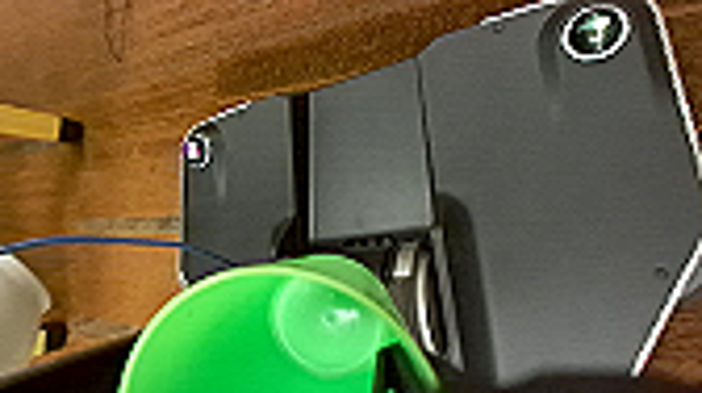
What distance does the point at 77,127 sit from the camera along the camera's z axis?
1.223 metres

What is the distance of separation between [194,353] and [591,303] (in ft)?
1.151

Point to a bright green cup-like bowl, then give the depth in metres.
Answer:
[282,328], 0.170 metres

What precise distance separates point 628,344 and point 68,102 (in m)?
1.559

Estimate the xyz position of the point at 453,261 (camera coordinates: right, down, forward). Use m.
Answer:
(0.107, 0.068, 0.393)

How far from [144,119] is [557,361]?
3.689 ft

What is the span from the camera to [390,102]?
0.454 meters

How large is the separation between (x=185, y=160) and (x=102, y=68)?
80.6 cm

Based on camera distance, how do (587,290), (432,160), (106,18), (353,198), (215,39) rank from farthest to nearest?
(106,18), (215,39), (353,198), (432,160), (587,290)

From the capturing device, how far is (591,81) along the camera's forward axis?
1.160ft

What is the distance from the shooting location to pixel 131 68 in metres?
1.090

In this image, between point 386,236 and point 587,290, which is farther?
point 386,236

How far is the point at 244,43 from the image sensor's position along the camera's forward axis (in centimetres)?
89.8

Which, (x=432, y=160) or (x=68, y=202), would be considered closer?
(x=432, y=160)

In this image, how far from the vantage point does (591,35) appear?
35.4cm

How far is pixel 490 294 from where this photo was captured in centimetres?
37.7

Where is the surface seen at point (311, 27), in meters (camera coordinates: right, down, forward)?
(-0.085, -0.370, 0.823)

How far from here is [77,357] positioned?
140 mm
